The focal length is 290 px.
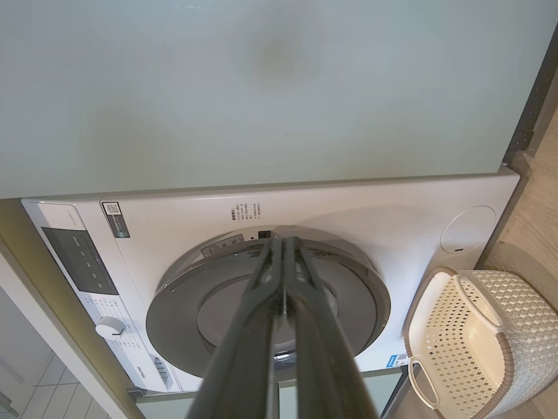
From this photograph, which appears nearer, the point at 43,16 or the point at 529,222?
the point at 43,16

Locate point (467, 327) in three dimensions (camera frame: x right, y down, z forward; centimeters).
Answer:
(43.6, 27.6, 63.9)

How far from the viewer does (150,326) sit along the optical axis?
0.490 m

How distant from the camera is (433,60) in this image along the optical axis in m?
0.357

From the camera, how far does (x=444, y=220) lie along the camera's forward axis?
50.3 centimetres

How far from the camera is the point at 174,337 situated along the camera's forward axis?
540 millimetres

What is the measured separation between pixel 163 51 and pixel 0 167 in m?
0.274

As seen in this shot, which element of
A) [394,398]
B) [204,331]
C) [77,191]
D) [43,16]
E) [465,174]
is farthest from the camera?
[394,398]

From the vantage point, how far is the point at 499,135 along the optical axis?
16.71 inches

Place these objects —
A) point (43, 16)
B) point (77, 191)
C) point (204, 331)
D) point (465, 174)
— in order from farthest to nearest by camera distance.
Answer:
point (204, 331) > point (465, 174) > point (77, 191) > point (43, 16)

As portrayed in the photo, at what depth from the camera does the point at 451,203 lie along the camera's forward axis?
48.4cm

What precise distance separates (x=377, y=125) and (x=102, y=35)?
35.0 centimetres

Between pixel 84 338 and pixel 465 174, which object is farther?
pixel 84 338

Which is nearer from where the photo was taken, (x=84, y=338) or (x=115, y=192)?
(x=115, y=192)

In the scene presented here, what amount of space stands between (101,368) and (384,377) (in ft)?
2.444

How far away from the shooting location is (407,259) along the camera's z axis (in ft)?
1.796

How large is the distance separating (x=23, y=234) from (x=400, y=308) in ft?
2.426

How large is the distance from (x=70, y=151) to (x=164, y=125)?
0.427 ft

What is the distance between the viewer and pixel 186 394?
76.3 centimetres

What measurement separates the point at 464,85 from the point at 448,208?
0.206 meters

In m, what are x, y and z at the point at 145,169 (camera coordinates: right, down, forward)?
(-0.184, -0.055, 0.390)

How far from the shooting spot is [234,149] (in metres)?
0.389

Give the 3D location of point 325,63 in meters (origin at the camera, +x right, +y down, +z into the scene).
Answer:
(0.056, -0.179, 0.345)
